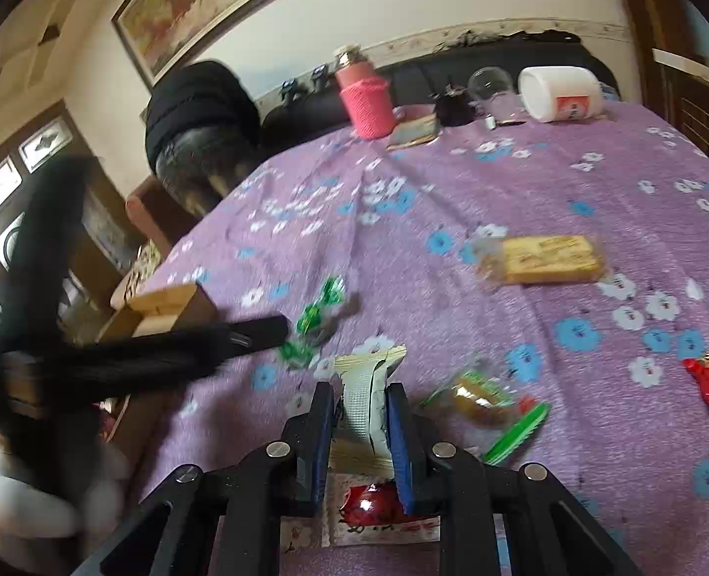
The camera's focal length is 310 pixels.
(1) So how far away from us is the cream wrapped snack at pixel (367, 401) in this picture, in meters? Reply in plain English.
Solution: The camera is separated from the cream wrapped snack at pixel (367, 401) by 0.105 m.
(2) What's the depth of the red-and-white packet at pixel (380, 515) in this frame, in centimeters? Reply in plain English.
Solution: The depth of the red-and-white packet at pixel (380, 515) is 9.8 cm.
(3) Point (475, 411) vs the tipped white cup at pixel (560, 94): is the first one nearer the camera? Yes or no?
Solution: Yes
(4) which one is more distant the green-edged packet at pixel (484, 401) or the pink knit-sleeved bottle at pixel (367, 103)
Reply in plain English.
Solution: Out of the green-edged packet at pixel (484, 401) and the pink knit-sleeved bottle at pixel (367, 103), the one further from the camera is the pink knit-sleeved bottle.
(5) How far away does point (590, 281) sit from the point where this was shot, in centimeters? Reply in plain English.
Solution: Point (590, 281) appears at a camera distance of 14.5 cm.
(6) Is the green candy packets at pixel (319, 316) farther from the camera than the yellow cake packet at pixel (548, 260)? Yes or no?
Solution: Yes
